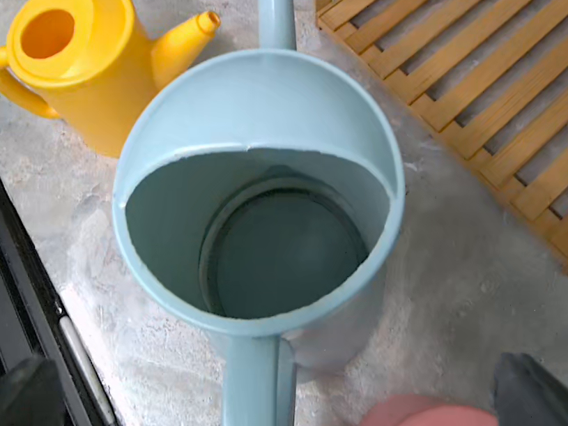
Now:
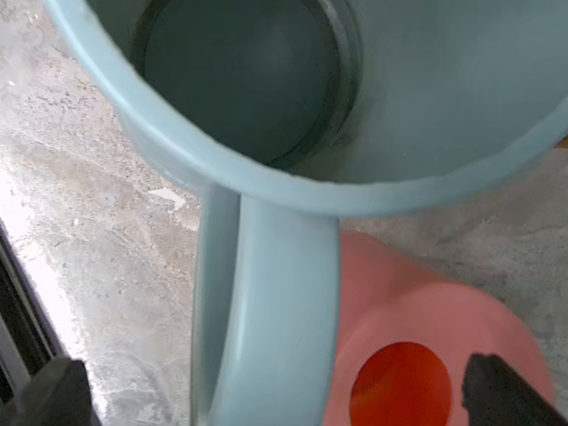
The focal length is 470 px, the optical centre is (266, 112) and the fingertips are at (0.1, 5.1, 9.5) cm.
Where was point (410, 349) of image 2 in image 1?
out of view
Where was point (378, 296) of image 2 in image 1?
out of view
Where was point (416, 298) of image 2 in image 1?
[415, 423]
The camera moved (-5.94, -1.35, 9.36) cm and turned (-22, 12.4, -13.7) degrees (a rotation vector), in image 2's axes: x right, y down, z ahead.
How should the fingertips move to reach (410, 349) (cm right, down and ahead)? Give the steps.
Match in image 1: out of view, so can't triangulate
Depth by eye ≈ 17.5 cm
Right of the camera ≈ 5.4 cm
Down from the camera ≈ 8.2 cm
Offset = (right, down, depth) - fingertips = (5.4, 8.2, 17.5) - (0.1, 5.1, 9.5) = (5.3, 3.1, 8.0) cm
Between the fingers? no
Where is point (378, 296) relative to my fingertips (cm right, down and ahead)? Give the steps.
Match in image 1: out of view, so can't triangulate
Depth by eye ≈ 17.3 cm
Right of the camera ≈ 4.1 cm
Down from the camera ≈ 6.3 cm
Offset = (right, down, depth) - fingertips = (4.1, 6.3, 17.3) - (0.1, 5.1, 9.5) = (4.0, 1.2, 7.8) cm
Between the fingers? no
